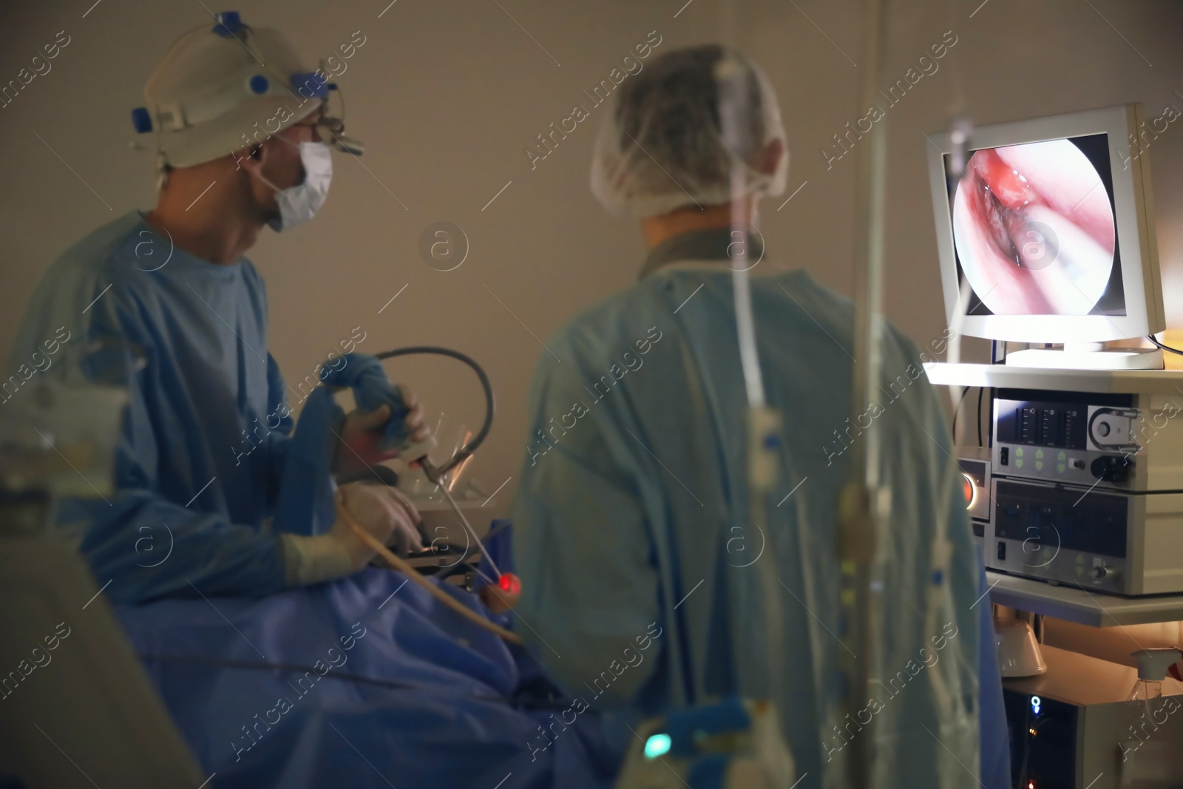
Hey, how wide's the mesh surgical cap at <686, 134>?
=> ~0.8 feet
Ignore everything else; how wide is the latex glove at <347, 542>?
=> ~0.3 feet
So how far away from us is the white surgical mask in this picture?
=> ~4.7 feet
